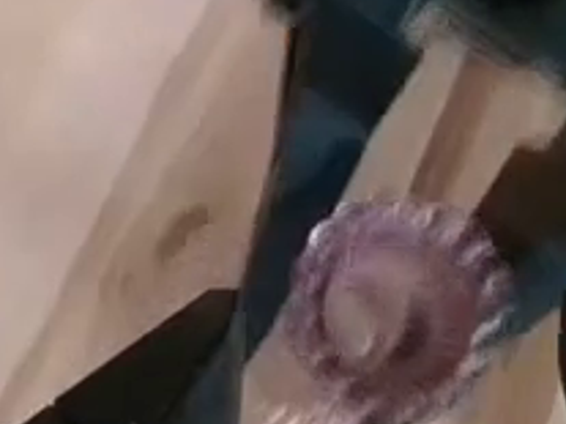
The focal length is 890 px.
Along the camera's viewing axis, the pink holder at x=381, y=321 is 0.167 meters out.
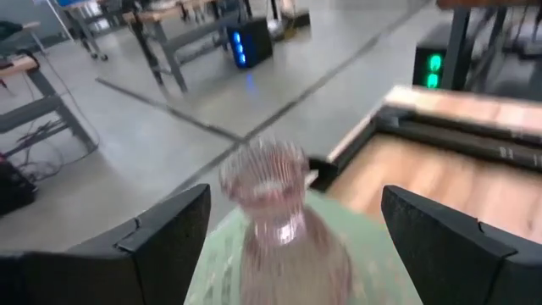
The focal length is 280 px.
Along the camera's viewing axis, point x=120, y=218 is 1.769 meters out.
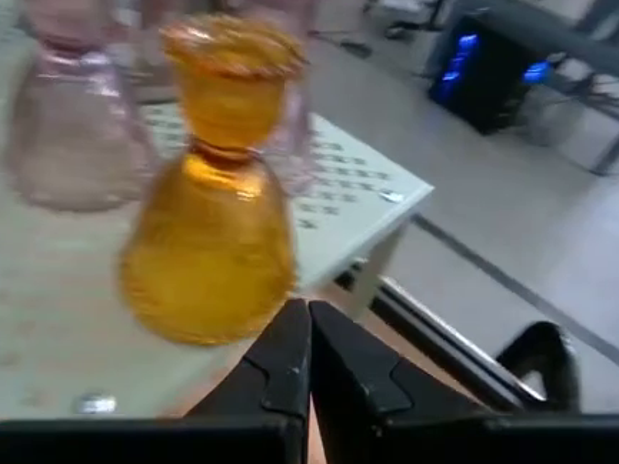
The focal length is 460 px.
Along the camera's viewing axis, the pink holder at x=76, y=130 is 0.185 meters out.
